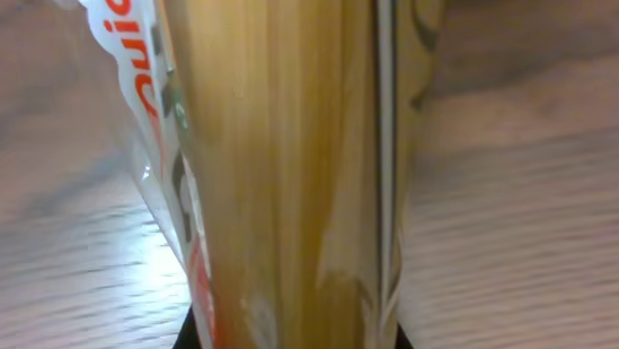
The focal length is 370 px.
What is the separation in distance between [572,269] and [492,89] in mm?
65

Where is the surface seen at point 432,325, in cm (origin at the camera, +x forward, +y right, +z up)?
(12.3, 4.1, -5.1)

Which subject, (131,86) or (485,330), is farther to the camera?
(485,330)

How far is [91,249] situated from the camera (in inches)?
4.39

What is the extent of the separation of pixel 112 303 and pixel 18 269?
0.031 metres

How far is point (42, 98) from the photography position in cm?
9.6

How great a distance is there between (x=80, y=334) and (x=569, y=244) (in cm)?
16.2

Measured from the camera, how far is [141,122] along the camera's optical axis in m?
0.094

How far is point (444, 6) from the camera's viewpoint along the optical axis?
90 mm

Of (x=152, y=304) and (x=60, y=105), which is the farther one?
(x=152, y=304)

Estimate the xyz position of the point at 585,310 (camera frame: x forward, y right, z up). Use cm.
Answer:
(12.1, 9.1, -4.4)

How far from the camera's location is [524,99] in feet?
0.321

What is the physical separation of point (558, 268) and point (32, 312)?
172mm

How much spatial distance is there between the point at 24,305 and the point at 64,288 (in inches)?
0.67

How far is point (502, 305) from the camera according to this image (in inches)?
4.72

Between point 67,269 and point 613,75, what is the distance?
16.7cm

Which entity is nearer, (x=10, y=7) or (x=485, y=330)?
(x=10, y=7)

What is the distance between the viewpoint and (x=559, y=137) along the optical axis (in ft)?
0.333

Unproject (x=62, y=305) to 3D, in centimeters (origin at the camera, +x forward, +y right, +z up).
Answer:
(11.8, -8.2, -4.4)

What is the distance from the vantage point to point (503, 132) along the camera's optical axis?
10.1cm

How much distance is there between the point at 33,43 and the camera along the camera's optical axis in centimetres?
9.1
